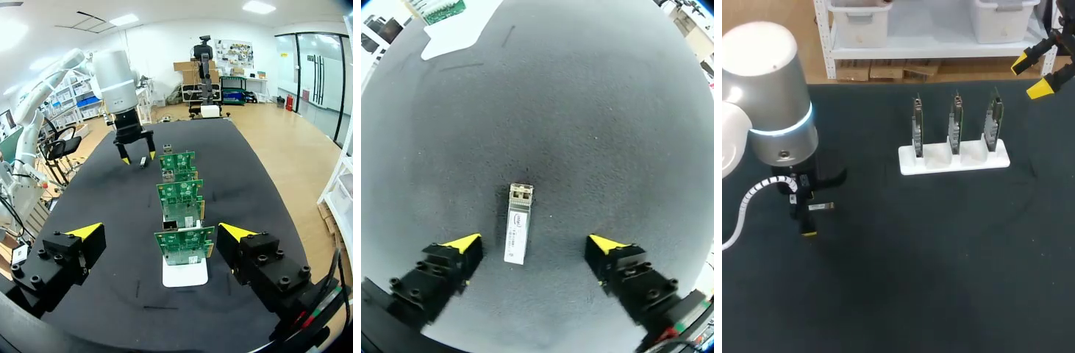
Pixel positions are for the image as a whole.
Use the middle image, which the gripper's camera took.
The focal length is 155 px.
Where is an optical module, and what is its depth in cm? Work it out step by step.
Pixel: (517, 234)
Opposite edges: (506, 222), (529, 225)
Span in pixels = sqrt((529 - 506)**2 + (225 - 222)**2) = 23 px
True span ~ 1.4 cm
Depth = focal length * true span / span in pixels = 155 * 1.4 / 23 = 9.4 cm
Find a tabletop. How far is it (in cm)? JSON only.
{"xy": [600, 118], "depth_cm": 10.3}
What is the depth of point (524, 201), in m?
0.097
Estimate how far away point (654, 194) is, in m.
0.099
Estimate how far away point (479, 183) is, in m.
0.108
